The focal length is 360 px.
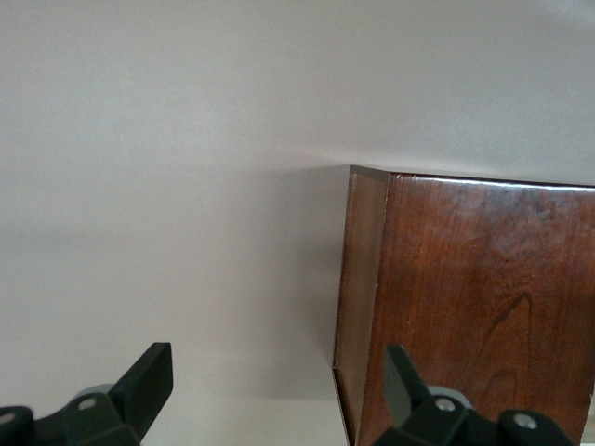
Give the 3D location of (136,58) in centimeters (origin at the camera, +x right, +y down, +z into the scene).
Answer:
(-23.2, -23.9, 50.5)

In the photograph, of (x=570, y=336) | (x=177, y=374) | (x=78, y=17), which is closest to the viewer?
(x=570, y=336)

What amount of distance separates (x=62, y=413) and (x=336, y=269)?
49.6cm

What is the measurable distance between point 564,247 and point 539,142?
0.26m

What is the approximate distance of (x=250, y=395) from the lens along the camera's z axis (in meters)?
0.62

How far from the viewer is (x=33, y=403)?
60.5cm

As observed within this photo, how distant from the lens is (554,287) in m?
0.37

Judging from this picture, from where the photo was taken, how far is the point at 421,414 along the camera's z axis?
0.10 m

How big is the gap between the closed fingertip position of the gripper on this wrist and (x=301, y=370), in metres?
0.48

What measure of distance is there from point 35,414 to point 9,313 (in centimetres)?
18.5

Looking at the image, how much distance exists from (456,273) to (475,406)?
0.16 metres

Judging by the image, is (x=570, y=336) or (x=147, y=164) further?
(x=147, y=164)

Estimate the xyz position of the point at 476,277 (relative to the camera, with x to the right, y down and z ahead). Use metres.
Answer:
(0.179, 0.051, 0.364)

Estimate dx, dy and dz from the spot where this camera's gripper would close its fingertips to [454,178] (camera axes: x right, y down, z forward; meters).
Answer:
(0.158, -0.109, 0.181)

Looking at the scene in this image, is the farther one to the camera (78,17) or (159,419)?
(159,419)

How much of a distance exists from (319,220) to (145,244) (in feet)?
0.90

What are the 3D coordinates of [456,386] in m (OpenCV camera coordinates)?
(0.169, 0.174, 0.388)

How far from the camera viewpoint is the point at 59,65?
50.3 centimetres

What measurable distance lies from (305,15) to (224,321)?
0.48 m

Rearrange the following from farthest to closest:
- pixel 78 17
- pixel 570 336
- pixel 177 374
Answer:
pixel 177 374
pixel 78 17
pixel 570 336

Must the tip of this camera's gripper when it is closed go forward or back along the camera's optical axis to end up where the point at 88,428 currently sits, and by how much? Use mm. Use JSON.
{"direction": "back", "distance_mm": 71}

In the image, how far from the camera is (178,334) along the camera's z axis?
590mm

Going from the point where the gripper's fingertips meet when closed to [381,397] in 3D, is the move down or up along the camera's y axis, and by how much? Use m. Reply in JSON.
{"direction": "down", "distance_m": 0.122}

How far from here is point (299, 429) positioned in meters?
0.64

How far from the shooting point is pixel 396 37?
51.4 cm

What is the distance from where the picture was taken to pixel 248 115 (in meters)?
0.53
